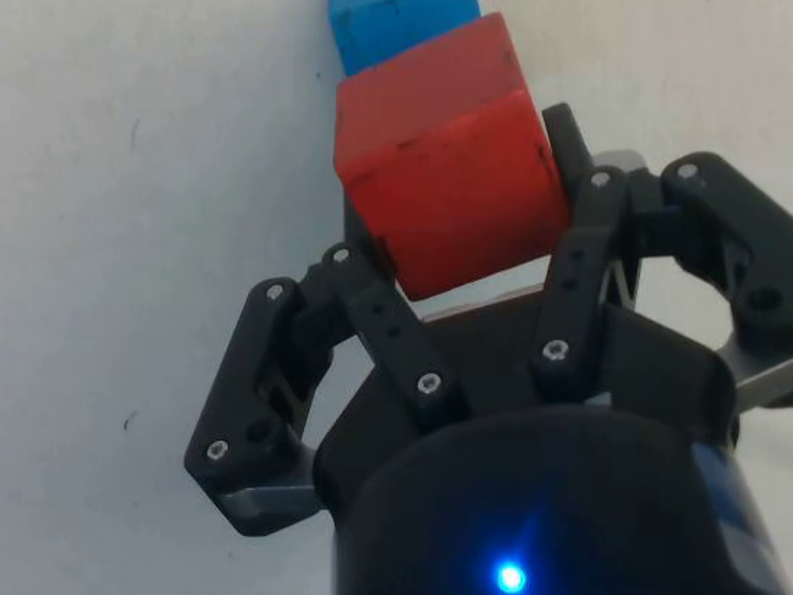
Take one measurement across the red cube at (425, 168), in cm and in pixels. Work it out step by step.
Physical span ~ 4.4 cm
Opposite edges: (349, 197), (541, 126)
Apparent span = sqrt((541 - 349)**2 + (197 - 126)**2) = 205 px
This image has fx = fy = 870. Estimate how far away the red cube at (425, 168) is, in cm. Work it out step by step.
Depth = focal length * physical span / apparent span = 870 * 4.4 / 205 = 18.7 cm
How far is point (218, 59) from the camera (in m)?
0.350
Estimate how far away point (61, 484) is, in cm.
50.6
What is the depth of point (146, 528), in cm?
53.1
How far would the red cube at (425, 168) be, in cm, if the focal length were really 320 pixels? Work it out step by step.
Depth = focal length * physical span / apparent span = 320 * 4.4 / 205 = 6.9 cm
